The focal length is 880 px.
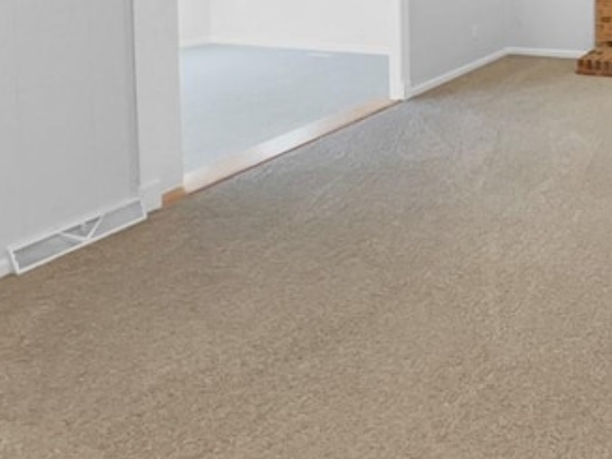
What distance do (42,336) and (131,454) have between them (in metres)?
0.81

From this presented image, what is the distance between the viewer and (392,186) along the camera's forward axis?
437cm

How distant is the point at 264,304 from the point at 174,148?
1.56 meters

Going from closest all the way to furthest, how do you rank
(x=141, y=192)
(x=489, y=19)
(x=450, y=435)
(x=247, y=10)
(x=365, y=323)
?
1. (x=450, y=435)
2. (x=365, y=323)
3. (x=141, y=192)
4. (x=489, y=19)
5. (x=247, y=10)

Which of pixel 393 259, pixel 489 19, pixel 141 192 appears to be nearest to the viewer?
pixel 393 259

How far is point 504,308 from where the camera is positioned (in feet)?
9.57

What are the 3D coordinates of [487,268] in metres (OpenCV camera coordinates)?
(0.67, 0.14, 3.26)

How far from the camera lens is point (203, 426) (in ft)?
7.61

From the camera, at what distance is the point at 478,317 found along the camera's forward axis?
2860 millimetres

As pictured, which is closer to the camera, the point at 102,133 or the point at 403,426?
the point at 403,426

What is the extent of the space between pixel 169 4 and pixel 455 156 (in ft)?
5.85

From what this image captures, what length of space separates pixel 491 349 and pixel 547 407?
36 centimetres

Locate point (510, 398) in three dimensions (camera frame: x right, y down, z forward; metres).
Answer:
(0.55, 0.45, 2.37)

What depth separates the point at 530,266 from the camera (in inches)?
128

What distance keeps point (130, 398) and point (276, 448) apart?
1.61ft

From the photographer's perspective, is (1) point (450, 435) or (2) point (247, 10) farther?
(2) point (247, 10)

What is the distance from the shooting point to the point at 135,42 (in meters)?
3.92

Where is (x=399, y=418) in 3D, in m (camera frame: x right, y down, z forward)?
(0.24, 0.48, 2.30)

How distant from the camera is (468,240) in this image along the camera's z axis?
11.7 ft

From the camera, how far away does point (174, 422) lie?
234cm

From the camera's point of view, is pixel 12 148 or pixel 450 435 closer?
pixel 450 435

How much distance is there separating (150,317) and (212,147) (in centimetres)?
248

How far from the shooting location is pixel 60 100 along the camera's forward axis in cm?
359
